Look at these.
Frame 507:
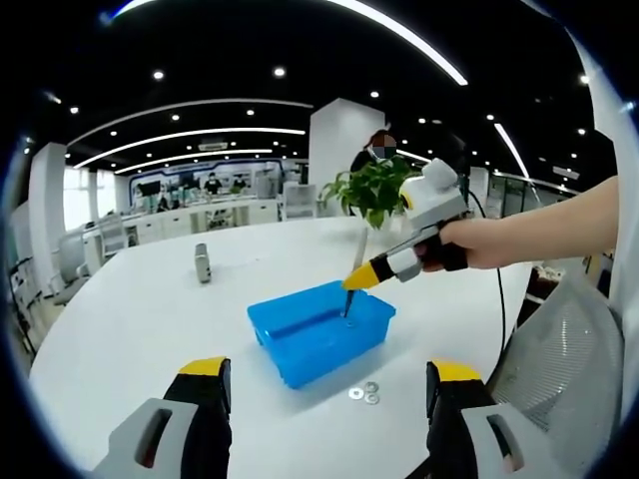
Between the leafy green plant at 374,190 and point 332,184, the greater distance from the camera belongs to point 332,184.
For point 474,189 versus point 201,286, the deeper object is point 474,189.
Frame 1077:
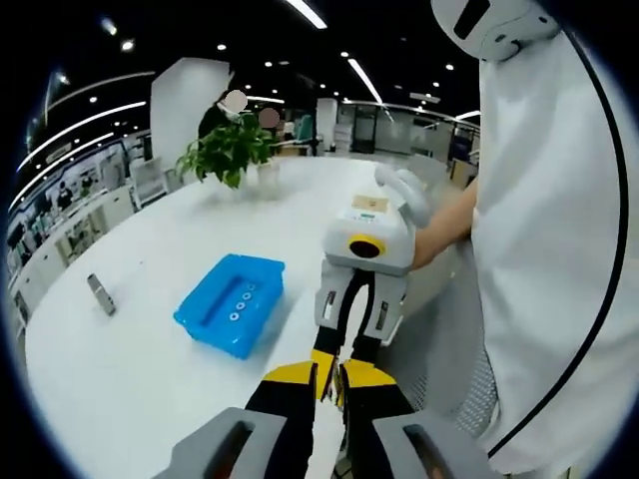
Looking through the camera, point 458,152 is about 432.3 centimeters away.
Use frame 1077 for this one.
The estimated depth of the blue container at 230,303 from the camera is 32.3 centimeters.
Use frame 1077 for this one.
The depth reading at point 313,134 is 168.1 centimeters.
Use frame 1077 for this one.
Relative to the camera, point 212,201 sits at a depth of 74.4 centimeters.
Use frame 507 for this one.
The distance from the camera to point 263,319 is 27.5 centimeters.
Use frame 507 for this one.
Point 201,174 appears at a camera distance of 429.8 centimeters.
